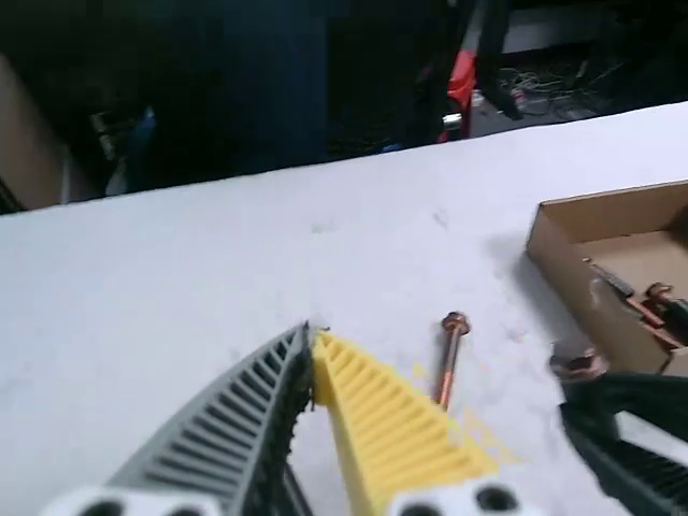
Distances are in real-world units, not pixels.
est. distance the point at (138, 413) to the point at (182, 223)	0.183 m
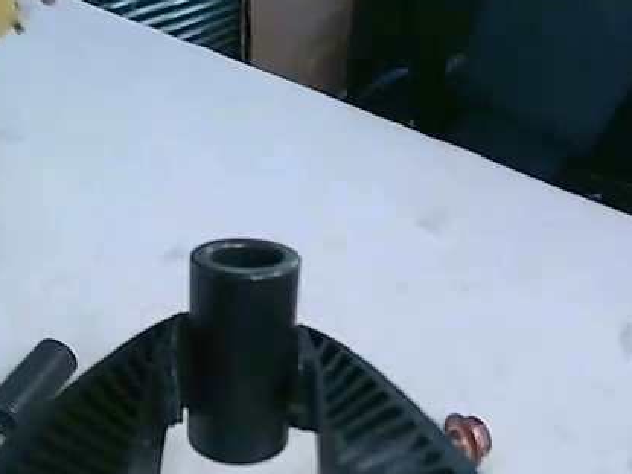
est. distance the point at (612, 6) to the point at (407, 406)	0.397 m
